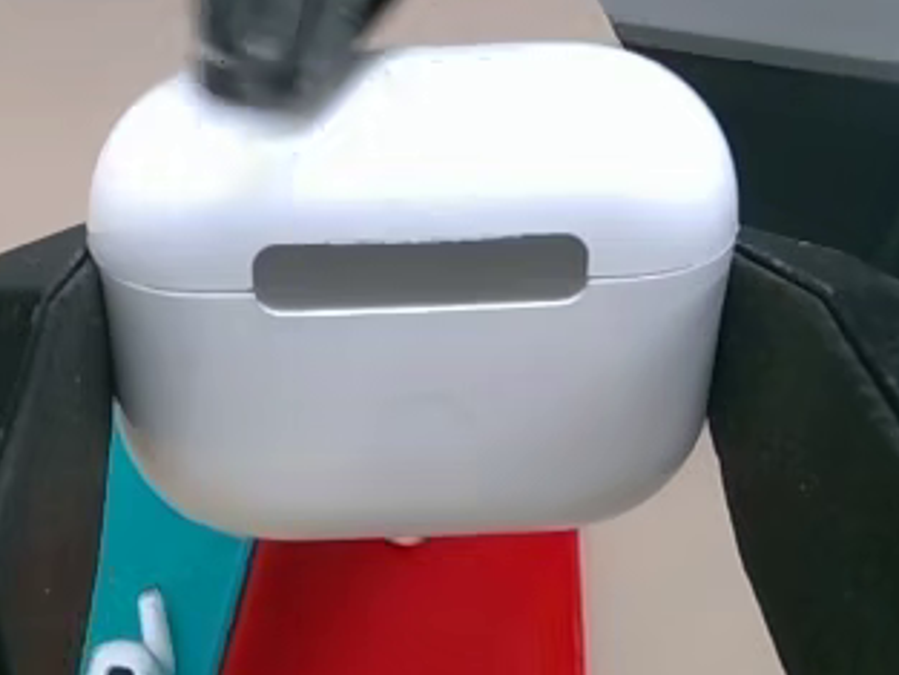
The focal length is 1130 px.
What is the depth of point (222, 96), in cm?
8.5
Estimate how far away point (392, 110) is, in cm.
8.4
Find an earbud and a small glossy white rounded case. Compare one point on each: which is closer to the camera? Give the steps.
Earbud: pixel (130, 673), depth ≈ 23.7 cm
Small glossy white rounded case: pixel (423, 305), depth ≈ 8.5 cm
Comparison: 8.5 < 23.7
Closer: small glossy white rounded case
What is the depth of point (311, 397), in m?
0.09
